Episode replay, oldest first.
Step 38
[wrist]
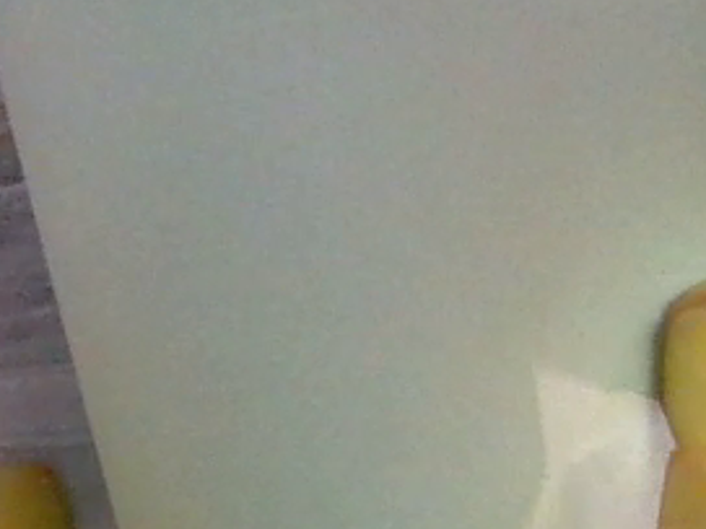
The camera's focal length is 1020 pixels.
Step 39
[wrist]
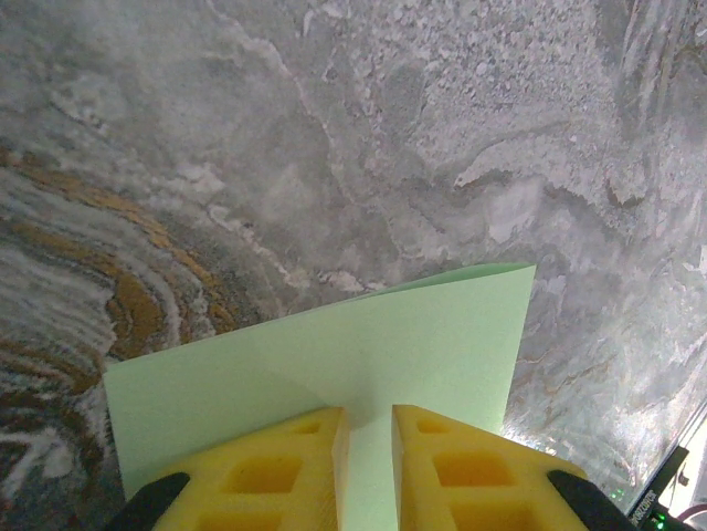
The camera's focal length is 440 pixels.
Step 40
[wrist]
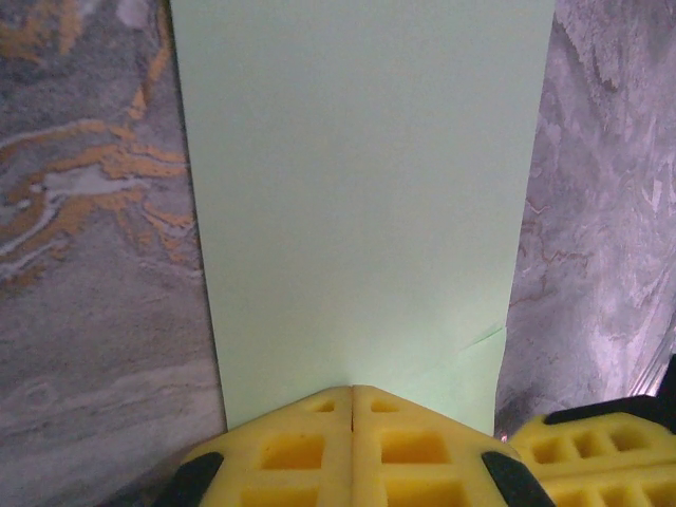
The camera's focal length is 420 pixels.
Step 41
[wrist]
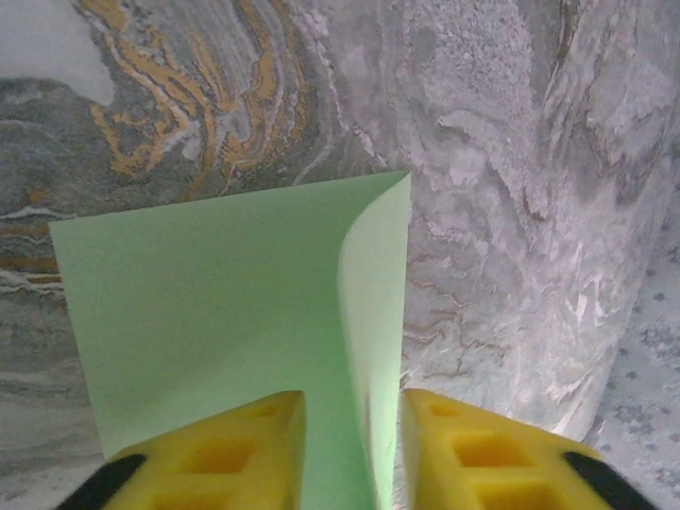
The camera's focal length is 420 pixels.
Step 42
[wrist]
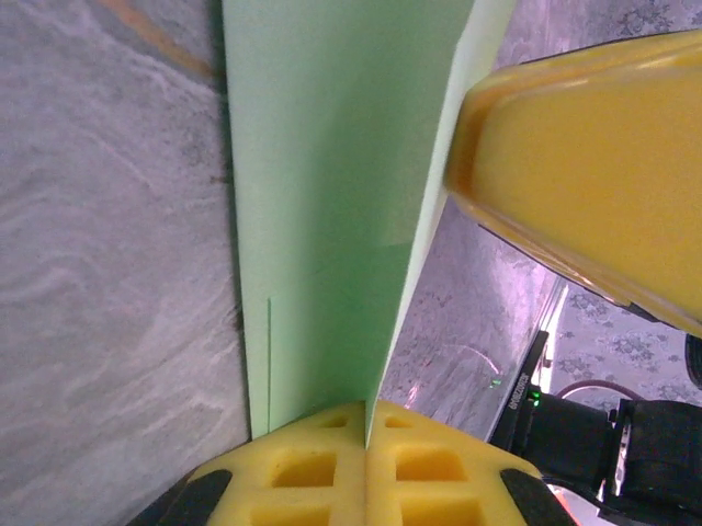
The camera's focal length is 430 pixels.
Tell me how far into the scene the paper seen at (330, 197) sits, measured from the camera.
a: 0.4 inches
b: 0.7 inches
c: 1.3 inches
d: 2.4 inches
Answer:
d
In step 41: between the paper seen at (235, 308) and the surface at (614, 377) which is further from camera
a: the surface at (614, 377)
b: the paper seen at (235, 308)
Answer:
a
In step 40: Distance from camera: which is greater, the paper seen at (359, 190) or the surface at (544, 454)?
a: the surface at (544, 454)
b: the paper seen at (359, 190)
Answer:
a
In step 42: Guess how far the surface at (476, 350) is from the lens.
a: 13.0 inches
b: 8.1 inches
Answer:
b
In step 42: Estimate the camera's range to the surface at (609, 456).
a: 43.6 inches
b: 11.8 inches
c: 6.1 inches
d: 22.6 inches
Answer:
b
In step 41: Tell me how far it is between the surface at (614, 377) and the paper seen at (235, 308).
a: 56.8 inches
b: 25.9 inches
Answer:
b
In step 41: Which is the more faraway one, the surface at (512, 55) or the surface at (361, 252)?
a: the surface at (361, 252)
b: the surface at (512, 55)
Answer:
b
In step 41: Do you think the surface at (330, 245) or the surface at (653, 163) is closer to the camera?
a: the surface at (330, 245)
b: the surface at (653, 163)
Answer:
a
